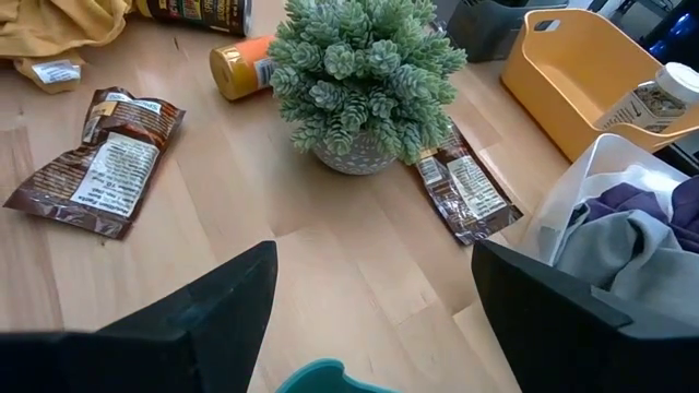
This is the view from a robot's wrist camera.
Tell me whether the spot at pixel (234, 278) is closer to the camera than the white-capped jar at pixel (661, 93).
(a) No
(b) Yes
b
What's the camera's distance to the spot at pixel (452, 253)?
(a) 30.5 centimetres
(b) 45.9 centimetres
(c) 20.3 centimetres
a
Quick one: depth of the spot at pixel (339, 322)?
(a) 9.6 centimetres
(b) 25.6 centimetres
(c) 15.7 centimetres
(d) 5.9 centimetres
b
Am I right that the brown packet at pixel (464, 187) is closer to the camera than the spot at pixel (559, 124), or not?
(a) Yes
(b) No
a
